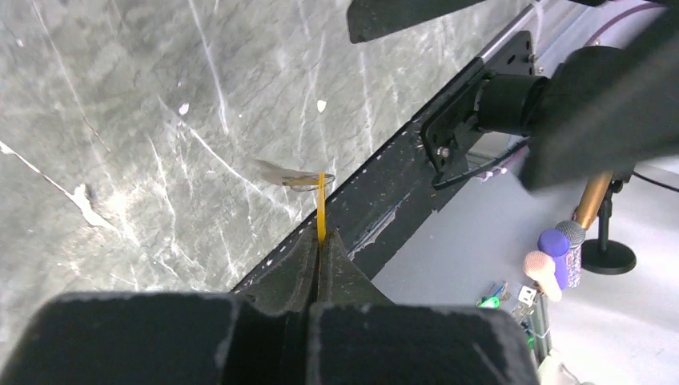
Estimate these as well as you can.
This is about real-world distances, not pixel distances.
* **the spot at (270, 283) distance from the spot at (486, 85):** 36.3 cm
* **line length the spot at (601, 293) to the spot at (83, 34):** 168.0 cm
* **lens-to-spot at (502, 79) distance:** 36.5 cm
* **the spot at (625, 343) camera distance:** 143.8 cm
* **the spot at (564, 40) distance to camera:** 47.1 cm
* **the spot at (486, 85) distance from viewpoint:** 37.1 cm
* **measured depth of the spot at (83, 34):** 18.6 cm
